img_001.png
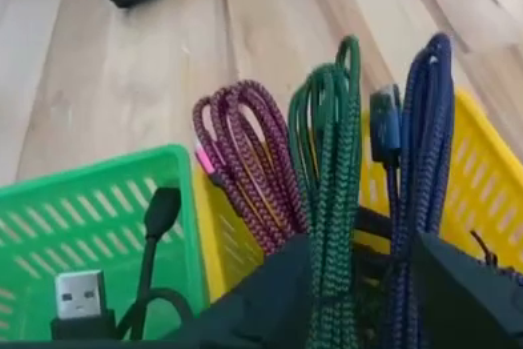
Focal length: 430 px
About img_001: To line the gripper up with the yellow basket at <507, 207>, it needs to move 5.5 centimeters to the right.
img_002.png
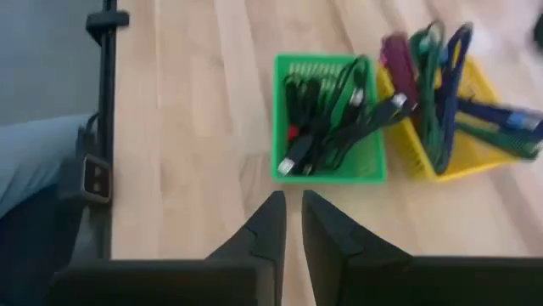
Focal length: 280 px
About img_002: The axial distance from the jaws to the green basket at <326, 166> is 16.7 centimeters.
